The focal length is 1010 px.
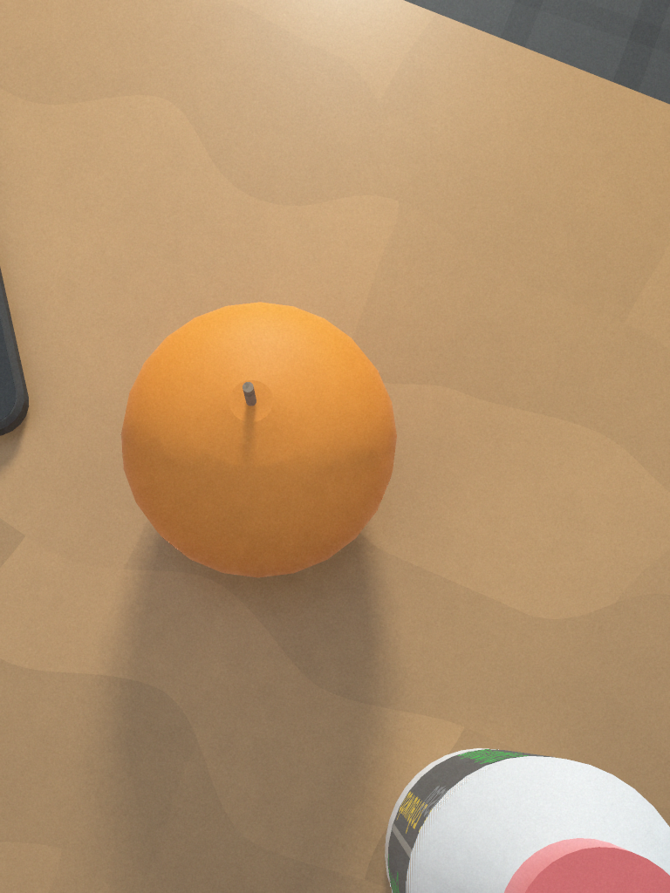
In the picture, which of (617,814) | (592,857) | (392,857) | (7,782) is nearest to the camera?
(592,857)

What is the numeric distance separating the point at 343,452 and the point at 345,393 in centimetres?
1.4

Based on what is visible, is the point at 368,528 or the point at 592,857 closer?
the point at 592,857

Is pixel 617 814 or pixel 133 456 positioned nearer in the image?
pixel 617 814

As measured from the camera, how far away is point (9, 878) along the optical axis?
0.270m

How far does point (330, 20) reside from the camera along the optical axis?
0.343 metres

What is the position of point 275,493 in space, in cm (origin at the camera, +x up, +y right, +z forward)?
(-1.1, -1.4, 23.6)

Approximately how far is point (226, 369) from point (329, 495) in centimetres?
3.9

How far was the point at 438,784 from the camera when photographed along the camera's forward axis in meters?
0.226

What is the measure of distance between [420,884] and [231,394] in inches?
4.46

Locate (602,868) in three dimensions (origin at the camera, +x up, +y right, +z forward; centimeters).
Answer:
(-6.6, 4.2, 15.7)

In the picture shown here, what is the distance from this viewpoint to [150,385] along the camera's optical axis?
0.812 ft

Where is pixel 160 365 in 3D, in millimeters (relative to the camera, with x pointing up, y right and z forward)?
(20, -43, 249)

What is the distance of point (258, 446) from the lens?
235mm

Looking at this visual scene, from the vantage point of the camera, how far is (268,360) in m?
0.241

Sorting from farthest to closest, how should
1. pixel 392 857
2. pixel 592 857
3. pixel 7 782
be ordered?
pixel 7 782, pixel 392 857, pixel 592 857

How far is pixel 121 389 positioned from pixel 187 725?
4.00 inches

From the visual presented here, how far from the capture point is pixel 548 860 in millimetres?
160

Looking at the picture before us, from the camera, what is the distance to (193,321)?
0.259 meters

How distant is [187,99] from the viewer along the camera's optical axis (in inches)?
13.17

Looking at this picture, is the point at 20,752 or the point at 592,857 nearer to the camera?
the point at 592,857

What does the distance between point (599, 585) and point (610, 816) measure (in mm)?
117

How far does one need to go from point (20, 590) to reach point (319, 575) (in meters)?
0.086
